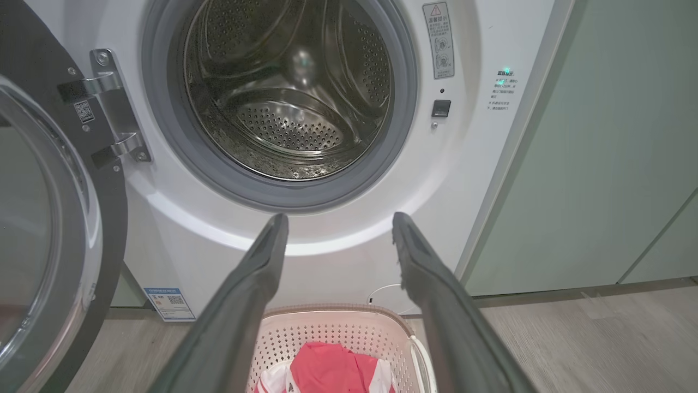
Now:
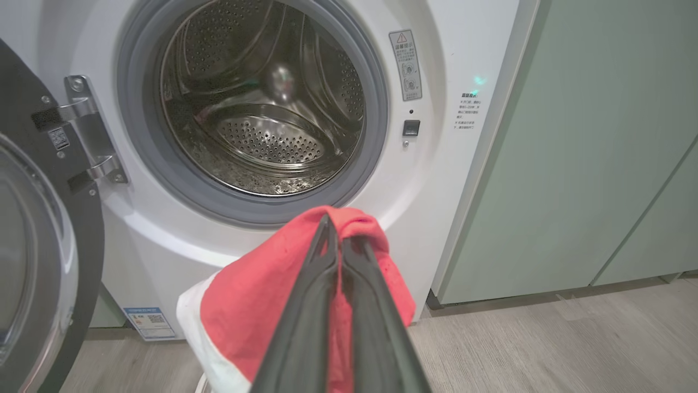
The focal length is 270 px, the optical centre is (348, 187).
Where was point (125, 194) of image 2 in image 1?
[148, 172]
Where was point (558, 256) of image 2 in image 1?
[587, 251]
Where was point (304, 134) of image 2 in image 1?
[323, 120]
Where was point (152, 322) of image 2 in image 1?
[171, 303]
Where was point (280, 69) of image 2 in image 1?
[301, 52]
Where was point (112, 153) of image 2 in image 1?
[136, 130]
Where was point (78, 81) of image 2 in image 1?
[104, 54]
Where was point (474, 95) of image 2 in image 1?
[511, 73]
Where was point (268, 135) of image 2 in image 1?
[287, 121]
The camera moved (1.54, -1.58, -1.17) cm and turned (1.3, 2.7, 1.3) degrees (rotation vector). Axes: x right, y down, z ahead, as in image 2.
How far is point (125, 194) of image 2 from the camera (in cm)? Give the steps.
In image 1: (148, 172)
Lens distortion: small
Without the rotation = (148, 172) rotated by (-1.3, -2.7, -1.3) degrees = (128, 183)
Disparity in y = 183 - 194 = -11 px
Pixels from centre = 183 - 187 = -4 px
Depth = (focal length * move down - pixels from centre * move ahead) / disparity = (270 * (-1.58) - (-4) * (-1.17)) / (-11) = (-426.6 - 4.68) / (-11) = -431.28 / (-11) = 39.2 cm
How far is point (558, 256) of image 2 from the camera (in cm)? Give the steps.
In image 1: (587, 251)
Lens distortion: too large to triangulate
Depth by eye ~ 57.0 cm
